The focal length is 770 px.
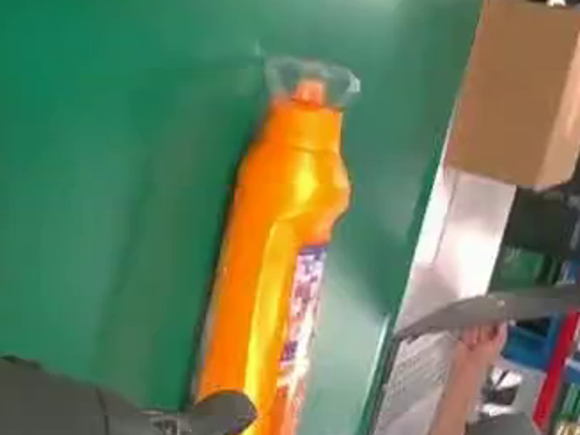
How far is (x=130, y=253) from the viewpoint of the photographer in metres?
0.436

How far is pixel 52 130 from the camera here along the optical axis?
0.360 m

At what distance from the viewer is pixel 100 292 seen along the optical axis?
0.421m

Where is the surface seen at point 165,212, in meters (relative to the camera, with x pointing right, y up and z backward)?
(-0.072, 0.003, -0.456)

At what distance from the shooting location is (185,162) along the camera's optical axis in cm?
46.1

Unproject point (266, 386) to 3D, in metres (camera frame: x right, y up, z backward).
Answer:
(-0.014, -0.110, -0.497)

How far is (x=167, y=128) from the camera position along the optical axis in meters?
0.439

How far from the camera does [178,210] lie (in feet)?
1.539

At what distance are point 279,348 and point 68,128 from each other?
20.1cm

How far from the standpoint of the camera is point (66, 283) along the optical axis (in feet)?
1.290

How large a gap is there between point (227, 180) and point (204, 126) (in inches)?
1.98

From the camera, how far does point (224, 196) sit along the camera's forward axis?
514 mm

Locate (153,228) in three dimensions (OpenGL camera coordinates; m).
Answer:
(-0.078, -0.007, -0.451)

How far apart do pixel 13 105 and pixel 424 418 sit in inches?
39.99

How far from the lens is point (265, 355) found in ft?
1.600

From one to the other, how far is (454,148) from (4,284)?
65.9 centimetres

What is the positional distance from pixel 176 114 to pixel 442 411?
3.208ft
